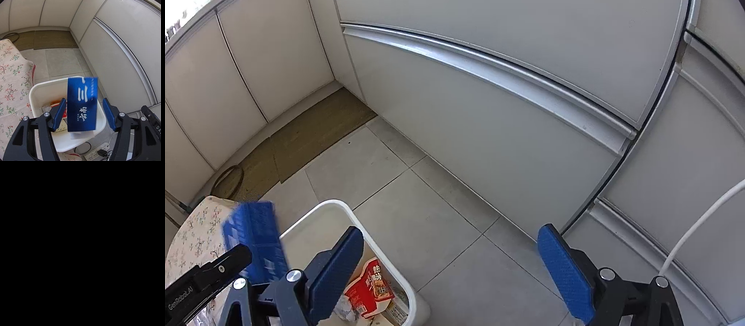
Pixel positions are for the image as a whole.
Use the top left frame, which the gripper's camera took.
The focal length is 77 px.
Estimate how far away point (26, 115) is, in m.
0.150
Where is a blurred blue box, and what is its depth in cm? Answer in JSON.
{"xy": [82, 105], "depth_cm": 9.7}
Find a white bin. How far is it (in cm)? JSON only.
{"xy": [35, 89], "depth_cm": 20.1}
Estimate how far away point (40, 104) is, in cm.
32.5
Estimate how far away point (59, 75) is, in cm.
55.3
